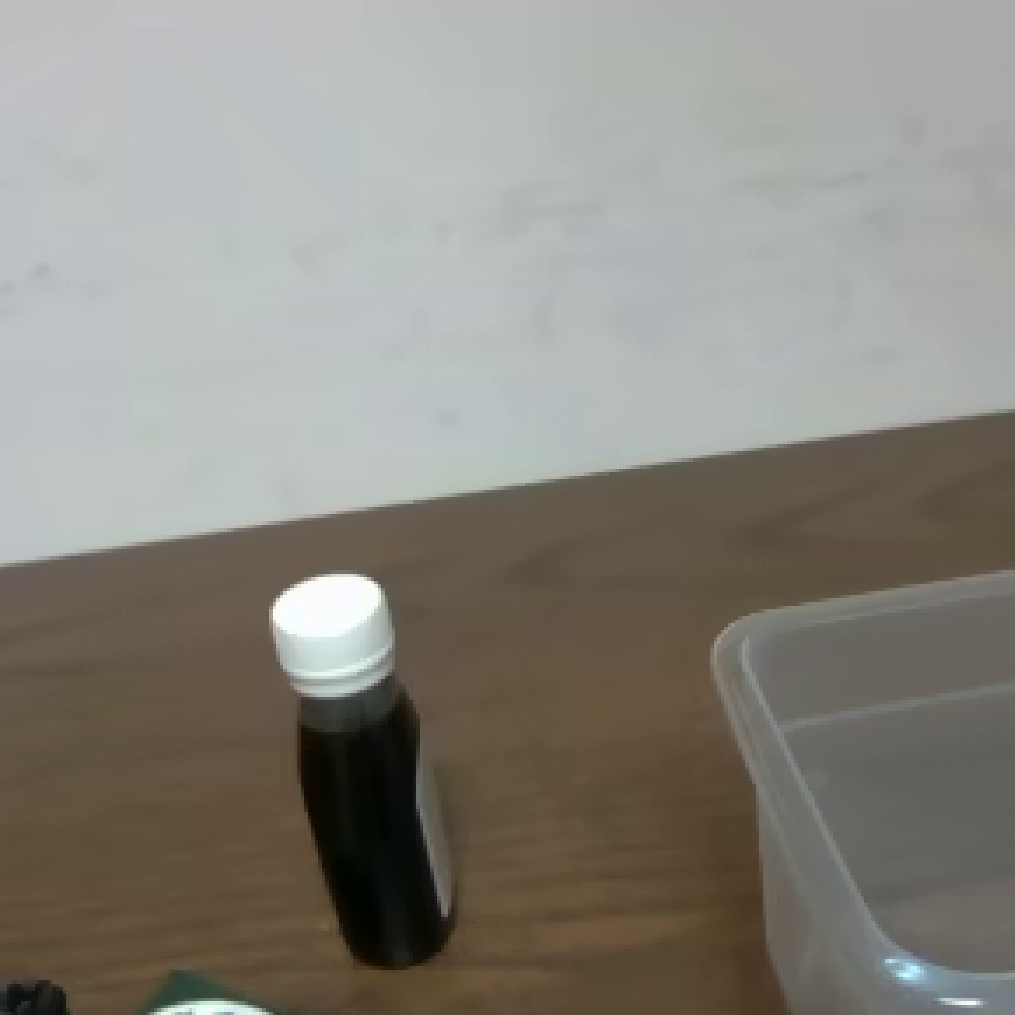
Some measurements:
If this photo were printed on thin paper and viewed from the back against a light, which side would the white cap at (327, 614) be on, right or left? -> right
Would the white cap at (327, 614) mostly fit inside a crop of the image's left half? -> yes
